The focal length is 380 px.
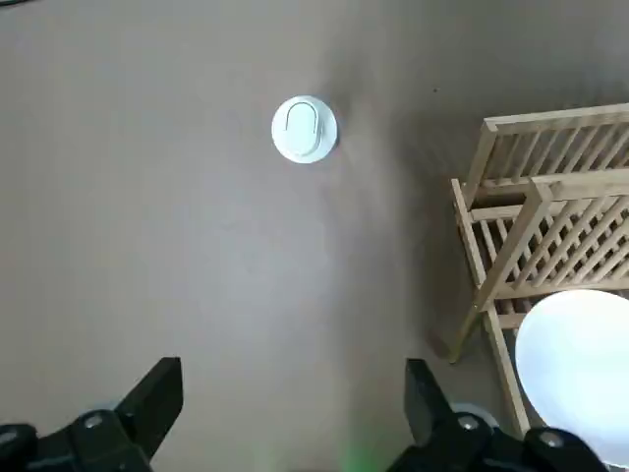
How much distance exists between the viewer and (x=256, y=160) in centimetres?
57.8

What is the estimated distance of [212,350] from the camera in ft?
2.14

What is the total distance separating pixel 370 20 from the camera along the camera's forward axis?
1.734ft

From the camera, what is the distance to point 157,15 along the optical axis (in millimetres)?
538

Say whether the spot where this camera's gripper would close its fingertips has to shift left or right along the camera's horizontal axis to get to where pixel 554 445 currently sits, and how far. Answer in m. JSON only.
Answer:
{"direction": "right", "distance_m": 0.063}

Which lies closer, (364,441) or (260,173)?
(260,173)

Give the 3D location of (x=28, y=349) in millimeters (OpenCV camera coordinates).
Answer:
(-505, 190, 665)

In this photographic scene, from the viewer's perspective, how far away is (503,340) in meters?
0.45

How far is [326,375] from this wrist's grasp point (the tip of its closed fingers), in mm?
527

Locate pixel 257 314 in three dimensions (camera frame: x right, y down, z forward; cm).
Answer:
(-9.6, 12.1, 63.3)

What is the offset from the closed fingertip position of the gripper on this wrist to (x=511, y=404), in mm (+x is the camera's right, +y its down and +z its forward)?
(226, 132, 266)

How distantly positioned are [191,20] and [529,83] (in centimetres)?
48.9

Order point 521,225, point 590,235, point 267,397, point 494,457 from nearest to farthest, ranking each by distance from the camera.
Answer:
point 494,457, point 521,225, point 590,235, point 267,397

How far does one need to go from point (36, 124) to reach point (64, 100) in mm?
59

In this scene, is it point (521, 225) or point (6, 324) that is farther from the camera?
point (6, 324)

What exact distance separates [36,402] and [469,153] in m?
0.86

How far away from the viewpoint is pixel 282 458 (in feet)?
2.27

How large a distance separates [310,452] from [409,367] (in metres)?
0.65

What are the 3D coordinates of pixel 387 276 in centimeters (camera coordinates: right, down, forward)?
(11.4, 5.6, 60.9)

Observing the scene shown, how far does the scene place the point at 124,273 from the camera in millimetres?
627

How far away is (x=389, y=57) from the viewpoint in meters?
0.54

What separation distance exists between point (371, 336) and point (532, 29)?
0.51 metres

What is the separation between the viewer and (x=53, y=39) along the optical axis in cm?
55.1

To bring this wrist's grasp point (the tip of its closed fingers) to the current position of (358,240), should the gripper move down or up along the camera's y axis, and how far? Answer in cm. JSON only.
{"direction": "up", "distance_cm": 5.2}

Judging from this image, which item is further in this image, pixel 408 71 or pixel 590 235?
pixel 408 71

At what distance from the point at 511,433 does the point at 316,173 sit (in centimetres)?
55.8

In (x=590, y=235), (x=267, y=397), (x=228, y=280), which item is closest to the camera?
(x=590, y=235)
